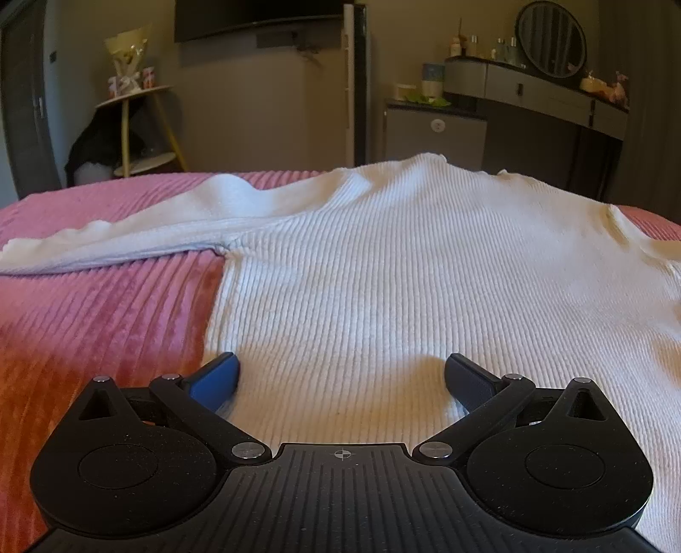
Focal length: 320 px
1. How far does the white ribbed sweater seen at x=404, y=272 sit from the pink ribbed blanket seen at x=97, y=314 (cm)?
The vector from the pink ribbed blanket seen at x=97, y=314 to the white ribbed sweater seen at x=404, y=272 has a length of 21.7 centimeters.
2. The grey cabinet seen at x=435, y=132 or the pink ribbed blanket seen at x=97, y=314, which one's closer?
When the pink ribbed blanket seen at x=97, y=314 and the grey cabinet seen at x=435, y=132 are compared by distance to the camera, the closer is the pink ribbed blanket.
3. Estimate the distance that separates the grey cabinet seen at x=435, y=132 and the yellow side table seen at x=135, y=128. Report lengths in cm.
The estimated distance from the yellow side table seen at x=135, y=128 to the grey cabinet seen at x=435, y=132 is 177.1 centimeters.
